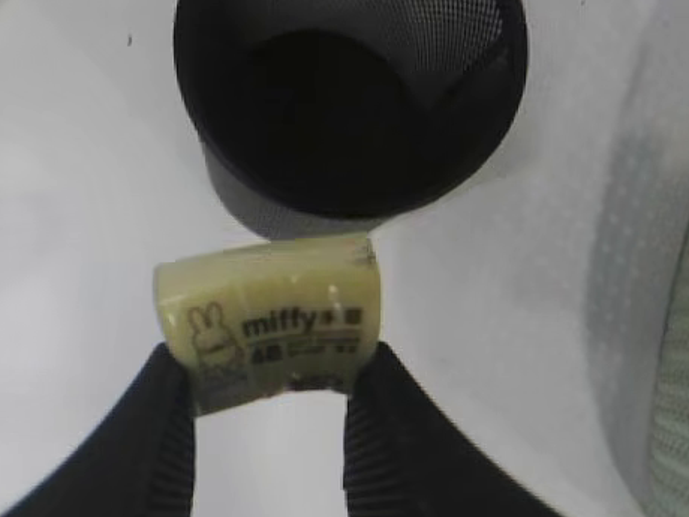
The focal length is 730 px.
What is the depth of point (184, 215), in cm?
26.8
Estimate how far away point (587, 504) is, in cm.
25.8
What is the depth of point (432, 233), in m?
0.269
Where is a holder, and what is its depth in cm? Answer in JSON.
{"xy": [349, 42], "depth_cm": 27.0}
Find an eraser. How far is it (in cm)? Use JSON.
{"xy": [268, 313], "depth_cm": 10.3}
